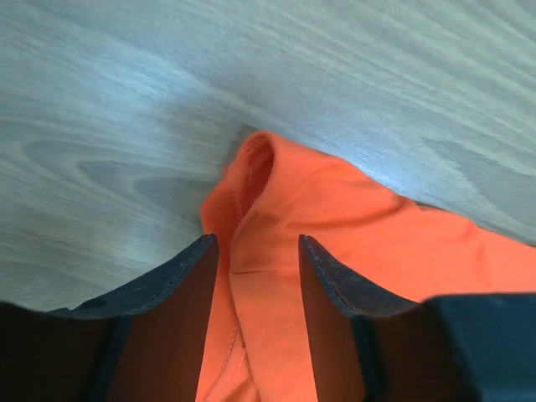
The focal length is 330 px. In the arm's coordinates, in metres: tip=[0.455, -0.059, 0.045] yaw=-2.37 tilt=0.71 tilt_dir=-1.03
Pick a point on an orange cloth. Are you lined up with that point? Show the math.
Orange cloth: pixel (283, 190)
Spot straight below the gripper: (251, 229)
Gap right in the picture ~ 0.017 m
Gap up in the picture ~ 0.020 m
Picture right, in the arm's axes = (cos(yaw), sin(yaw)) = (cos(-2.37), sin(-2.37)) = (-0.717, -0.697)
Picture up, in the arm's axes = (-sin(yaw), cos(yaw)) = (0.697, -0.717)
Move = gap right * picture right + gap up * picture up = 0.017 * (-0.717, -0.697) + 0.020 * (0.697, -0.717) = (0.002, -0.026) m
Goal = tip + move = (0.455, -0.059) + (0.002, -0.026) = (0.457, -0.085) m
Length of the move = sqrt(0.002**2 + (-0.026)**2) = 0.026 m
Lined up (within 0.02 m)? 0.026 >= 0.02, so no
